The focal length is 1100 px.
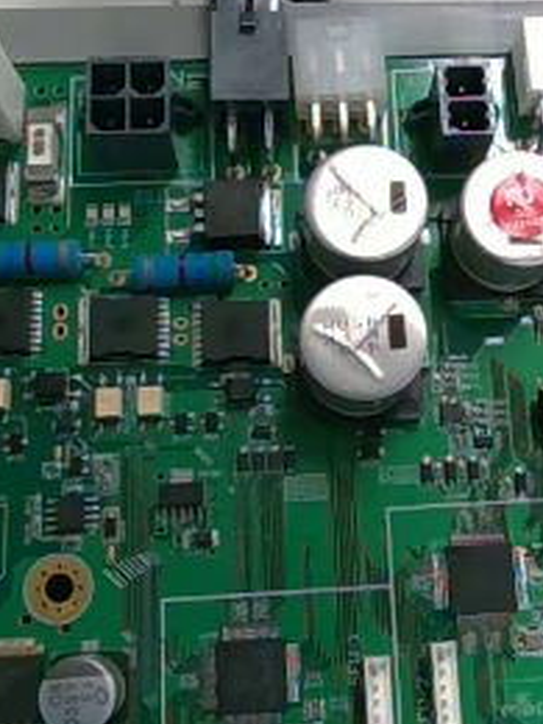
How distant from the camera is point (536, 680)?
0.506 feet

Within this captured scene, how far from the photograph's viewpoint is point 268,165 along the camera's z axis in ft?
0.56

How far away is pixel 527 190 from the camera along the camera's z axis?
0.503ft

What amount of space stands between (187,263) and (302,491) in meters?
0.04

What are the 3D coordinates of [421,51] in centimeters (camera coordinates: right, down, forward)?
(2.5, -5.2, 18.0)

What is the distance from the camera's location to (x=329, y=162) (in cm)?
15.4

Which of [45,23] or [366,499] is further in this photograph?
[45,23]

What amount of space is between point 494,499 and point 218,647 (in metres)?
0.04

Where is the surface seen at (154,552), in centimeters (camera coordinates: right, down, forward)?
(-1.6, 2.6, 15.9)

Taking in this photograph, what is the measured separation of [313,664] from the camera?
0.16m

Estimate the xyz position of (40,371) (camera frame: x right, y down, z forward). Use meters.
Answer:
(-0.033, 0.001, 0.163)

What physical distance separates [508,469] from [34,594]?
69 mm

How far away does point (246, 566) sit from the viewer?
0.16 meters

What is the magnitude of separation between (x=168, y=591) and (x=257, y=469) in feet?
0.07

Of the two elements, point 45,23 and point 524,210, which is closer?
point 524,210

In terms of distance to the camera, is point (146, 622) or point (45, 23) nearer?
point (146, 622)

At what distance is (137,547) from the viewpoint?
15.9 centimetres

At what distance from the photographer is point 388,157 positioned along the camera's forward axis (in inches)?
6.09

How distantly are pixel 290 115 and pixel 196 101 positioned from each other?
16 mm

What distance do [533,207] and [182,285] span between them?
0.174ft

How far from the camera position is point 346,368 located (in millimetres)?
146
